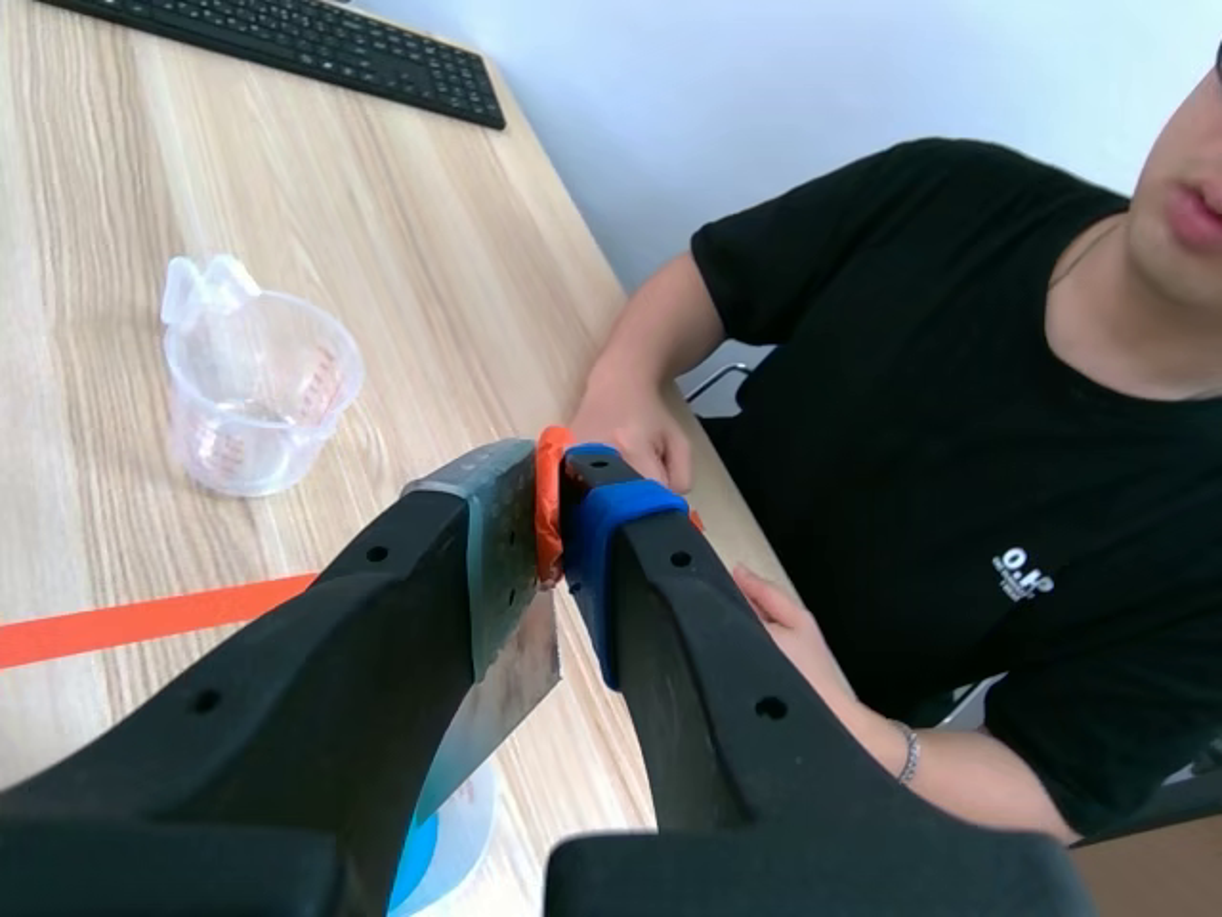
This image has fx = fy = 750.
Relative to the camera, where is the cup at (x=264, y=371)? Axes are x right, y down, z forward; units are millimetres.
(-210, -49, 437)
